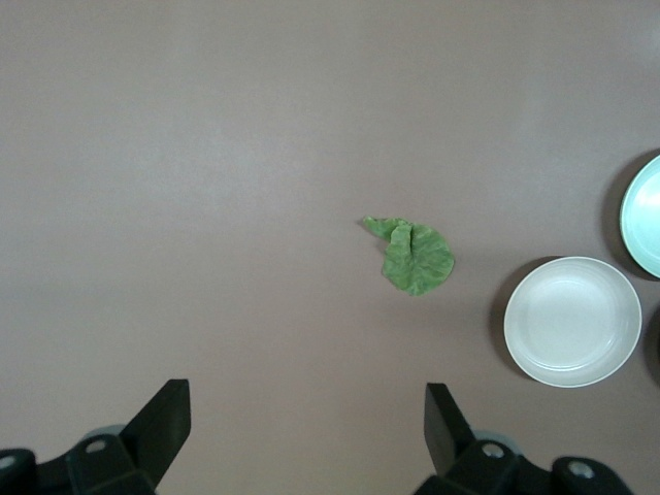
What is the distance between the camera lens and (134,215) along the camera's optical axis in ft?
2.02

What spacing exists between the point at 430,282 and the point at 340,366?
0.19 metres

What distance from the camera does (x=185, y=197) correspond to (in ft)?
2.00

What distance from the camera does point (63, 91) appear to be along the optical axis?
0.60 m

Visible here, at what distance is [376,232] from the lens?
1.971ft

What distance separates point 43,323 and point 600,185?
35.09 inches

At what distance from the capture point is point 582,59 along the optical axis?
566 mm

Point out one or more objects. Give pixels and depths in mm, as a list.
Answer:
- lettuce (414, 254): 599 mm
- beige plate (572, 323): 600 mm

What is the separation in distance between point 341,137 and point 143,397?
0.52 metres

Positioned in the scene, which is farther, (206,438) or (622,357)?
(206,438)

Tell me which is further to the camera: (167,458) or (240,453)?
(240,453)

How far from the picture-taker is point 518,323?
23.59 inches

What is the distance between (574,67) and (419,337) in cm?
45.4

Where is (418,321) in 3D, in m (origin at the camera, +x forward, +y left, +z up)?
(0.618, -0.131, -0.107)

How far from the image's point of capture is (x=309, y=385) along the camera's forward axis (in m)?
0.64

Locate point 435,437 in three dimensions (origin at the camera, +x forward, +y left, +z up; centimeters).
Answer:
(13.4, -3.4, -6.3)

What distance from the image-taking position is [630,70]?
1.855 feet

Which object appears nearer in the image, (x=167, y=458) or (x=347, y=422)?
(x=167, y=458)
